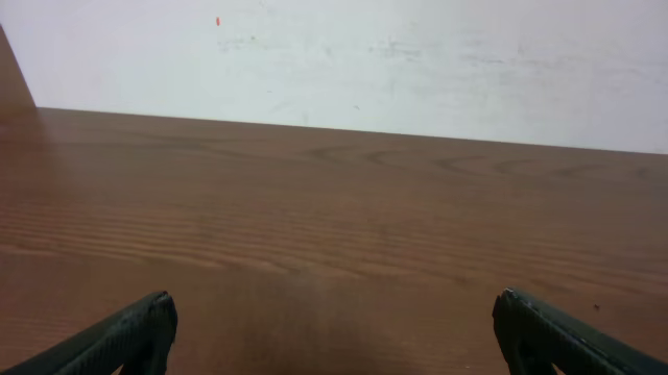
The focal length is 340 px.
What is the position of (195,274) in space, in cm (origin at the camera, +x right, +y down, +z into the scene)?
(-13.0, 8.0, 31.2)

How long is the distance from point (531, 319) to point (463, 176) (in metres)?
0.448

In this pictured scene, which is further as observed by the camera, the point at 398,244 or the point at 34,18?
the point at 34,18

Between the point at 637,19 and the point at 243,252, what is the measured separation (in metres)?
0.652

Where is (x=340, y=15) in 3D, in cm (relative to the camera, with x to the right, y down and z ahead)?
(0.6, -26.6, 51.6)

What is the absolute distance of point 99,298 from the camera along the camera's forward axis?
28.2 cm

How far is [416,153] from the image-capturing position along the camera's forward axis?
55.3cm

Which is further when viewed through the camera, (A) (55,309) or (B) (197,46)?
(B) (197,46)

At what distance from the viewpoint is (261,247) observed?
348 mm

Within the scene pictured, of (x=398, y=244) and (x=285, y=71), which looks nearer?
(x=398, y=244)

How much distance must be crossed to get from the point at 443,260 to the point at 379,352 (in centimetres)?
12.8

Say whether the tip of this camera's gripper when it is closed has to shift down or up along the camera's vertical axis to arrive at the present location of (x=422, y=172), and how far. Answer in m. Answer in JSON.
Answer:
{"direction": "up", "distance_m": 0.057}

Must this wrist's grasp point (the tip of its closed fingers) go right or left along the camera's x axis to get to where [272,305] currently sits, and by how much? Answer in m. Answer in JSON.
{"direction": "left", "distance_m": 0.053}

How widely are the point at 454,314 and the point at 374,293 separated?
0.235ft

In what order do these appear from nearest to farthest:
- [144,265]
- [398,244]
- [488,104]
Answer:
1. [144,265]
2. [398,244]
3. [488,104]

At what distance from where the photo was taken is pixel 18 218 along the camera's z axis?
0.360m

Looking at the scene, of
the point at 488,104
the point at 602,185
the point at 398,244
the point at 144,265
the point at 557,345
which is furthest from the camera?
the point at 488,104

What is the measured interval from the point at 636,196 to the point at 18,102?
1.013 m

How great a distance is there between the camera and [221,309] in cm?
28.1

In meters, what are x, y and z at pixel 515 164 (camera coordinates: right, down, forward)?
(0.290, -0.040, 0.547)

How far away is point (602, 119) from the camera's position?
587 mm

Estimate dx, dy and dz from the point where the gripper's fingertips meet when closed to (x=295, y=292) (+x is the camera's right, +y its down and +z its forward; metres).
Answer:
(-0.035, 0.059, 0.207)

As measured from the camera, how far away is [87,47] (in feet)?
1.814

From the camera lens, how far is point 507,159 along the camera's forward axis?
21.91 inches

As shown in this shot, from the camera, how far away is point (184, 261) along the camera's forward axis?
323 millimetres

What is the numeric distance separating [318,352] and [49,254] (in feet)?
0.899

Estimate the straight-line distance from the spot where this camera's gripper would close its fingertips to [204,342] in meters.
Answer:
0.207
